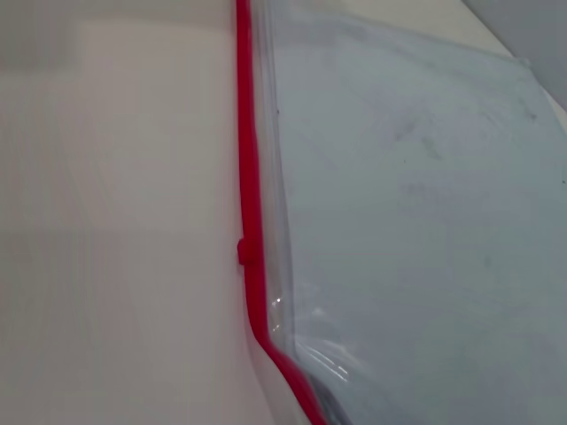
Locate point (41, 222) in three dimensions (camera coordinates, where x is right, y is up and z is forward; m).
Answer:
(-0.095, -0.003, 0.208)

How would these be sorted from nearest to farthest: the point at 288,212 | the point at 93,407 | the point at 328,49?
the point at 93,407, the point at 288,212, the point at 328,49

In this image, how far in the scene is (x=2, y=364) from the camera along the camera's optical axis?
0.18m

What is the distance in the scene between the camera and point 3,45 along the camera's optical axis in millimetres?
251

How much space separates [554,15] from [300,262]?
11.39 inches

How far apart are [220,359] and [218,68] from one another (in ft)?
0.53

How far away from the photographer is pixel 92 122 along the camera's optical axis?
9.42 inches

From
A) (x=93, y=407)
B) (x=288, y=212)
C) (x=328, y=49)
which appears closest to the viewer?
(x=93, y=407)

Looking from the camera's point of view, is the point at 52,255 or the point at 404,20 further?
the point at 404,20

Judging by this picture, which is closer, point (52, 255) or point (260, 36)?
point (52, 255)

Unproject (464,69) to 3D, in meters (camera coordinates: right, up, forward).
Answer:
(0.126, 0.104, 0.389)

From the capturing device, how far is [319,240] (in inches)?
9.88

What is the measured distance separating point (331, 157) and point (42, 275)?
0.508 feet

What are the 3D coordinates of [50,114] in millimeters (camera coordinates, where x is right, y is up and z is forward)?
(-103, 43, 235)

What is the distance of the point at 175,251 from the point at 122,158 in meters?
0.05

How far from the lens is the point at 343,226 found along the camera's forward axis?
0.26 m

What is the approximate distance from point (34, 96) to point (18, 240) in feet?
0.24

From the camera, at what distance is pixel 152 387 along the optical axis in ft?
0.61

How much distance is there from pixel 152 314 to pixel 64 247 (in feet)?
0.14

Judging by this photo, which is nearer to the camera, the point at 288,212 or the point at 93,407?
the point at 93,407

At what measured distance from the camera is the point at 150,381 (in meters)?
0.19

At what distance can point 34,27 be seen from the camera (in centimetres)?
26.5

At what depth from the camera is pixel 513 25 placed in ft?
1.37
